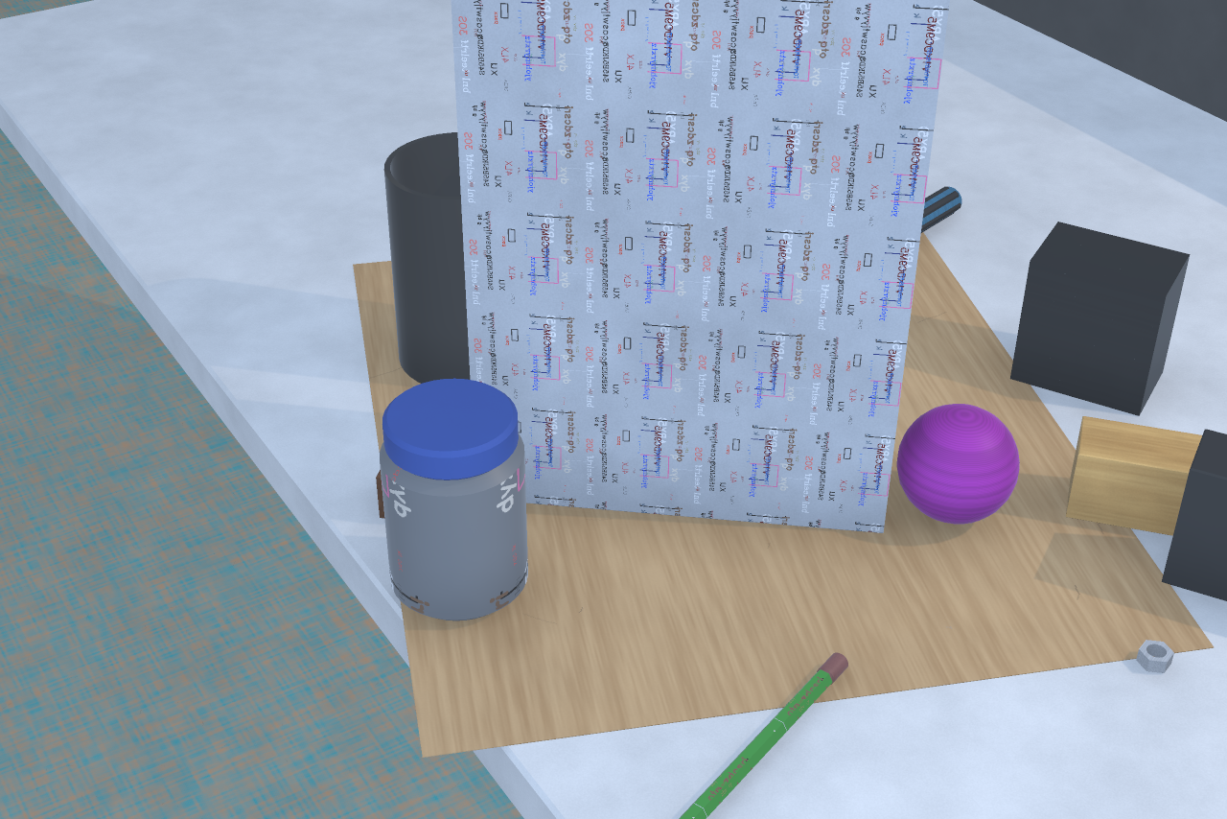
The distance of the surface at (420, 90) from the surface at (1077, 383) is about 537 mm.
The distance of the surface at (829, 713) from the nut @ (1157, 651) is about 149 mm.
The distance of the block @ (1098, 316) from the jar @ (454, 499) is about 362 mm.
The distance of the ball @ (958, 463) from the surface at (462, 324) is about 264 mm.
